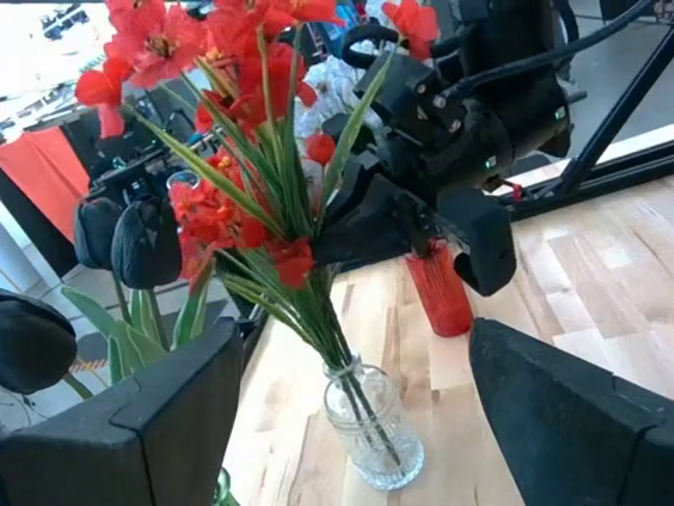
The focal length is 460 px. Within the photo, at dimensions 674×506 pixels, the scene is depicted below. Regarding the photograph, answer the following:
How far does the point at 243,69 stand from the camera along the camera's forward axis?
0.21 meters

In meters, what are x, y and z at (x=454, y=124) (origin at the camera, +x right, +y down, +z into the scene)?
(0.068, -0.075, 0.268)

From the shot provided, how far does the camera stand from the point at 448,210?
9.76 inches

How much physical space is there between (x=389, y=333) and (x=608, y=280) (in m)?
0.26

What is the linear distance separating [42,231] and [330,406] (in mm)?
5991

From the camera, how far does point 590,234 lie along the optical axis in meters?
0.62

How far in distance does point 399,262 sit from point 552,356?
2.210ft

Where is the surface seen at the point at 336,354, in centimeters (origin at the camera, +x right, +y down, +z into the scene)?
(-0.1, 7.9, 35.1)

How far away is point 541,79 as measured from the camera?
11.57 inches

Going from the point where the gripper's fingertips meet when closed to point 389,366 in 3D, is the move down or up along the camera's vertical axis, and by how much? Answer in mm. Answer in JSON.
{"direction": "down", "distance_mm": 114}

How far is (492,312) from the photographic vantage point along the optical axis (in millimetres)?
556

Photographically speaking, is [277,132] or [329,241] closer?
[277,132]

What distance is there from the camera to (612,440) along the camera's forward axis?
0.06 metres

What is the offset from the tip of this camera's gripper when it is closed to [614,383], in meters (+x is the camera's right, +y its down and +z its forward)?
(0.039, 0.001, -0.036)

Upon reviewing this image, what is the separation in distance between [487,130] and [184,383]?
26.5 centimetres

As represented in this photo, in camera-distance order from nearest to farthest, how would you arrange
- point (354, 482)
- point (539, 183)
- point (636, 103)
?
1. point (354, 482)
2. point (636, 103)
3. point (539, 183)

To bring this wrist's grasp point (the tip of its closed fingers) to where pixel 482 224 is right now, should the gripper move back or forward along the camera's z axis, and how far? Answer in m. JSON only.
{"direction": "forward", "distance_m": 0.121}

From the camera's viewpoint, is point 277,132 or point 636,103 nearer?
point 277,132

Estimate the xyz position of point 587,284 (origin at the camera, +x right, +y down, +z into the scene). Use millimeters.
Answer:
(288, 36, 533)

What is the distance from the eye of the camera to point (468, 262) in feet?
0.92

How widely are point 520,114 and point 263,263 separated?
0.620 ft

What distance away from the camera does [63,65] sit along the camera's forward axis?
483.9cm

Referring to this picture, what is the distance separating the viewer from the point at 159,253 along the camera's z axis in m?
0.22

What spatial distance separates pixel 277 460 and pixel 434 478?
6.87 inches

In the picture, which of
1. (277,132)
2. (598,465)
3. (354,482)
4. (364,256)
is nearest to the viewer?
(598,465)

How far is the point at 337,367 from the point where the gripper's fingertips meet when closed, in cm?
26.0

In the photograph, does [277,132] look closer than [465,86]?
Yes
